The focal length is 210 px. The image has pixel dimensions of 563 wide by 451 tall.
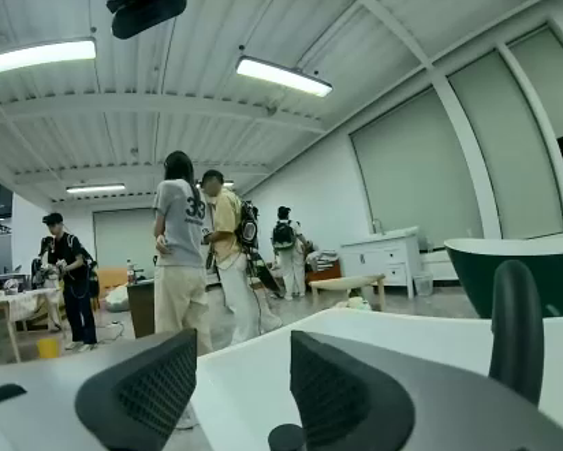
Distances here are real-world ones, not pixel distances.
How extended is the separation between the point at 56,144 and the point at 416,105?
535.1cm

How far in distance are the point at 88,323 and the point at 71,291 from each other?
0.453 meters

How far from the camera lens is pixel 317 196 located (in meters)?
4.206

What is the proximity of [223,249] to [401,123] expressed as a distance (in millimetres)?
3079

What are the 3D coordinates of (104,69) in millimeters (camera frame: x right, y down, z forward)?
(-1703, -1643, 1312)

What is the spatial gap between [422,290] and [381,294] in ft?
6.370

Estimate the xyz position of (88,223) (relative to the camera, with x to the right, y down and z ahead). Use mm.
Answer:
(-4447, -64, 3513)

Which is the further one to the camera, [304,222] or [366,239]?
[304,222]

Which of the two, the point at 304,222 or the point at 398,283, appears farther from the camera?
the point at 304,222

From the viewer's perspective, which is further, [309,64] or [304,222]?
[304,222]

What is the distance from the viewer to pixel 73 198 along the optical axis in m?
3.312

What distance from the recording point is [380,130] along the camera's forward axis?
10.102 ft

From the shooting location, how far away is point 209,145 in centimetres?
357.4

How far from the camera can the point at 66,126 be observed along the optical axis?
5.593ft

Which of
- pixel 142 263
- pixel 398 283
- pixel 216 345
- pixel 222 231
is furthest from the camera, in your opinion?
pixel 142 263

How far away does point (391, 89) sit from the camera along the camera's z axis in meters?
2.738

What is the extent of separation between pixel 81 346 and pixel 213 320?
1.800 metres

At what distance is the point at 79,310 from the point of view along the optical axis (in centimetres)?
157.4

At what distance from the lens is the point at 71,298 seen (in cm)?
152.0

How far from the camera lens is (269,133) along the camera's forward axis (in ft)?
11.983

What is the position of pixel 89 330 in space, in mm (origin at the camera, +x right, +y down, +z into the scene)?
(-2231, 1284, 1639)

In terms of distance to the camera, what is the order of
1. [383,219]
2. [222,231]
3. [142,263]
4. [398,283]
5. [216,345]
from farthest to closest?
[142,263]
[383,219]
[398,283]
[216,345]
[222,231]

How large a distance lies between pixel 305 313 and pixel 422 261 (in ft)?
5.793
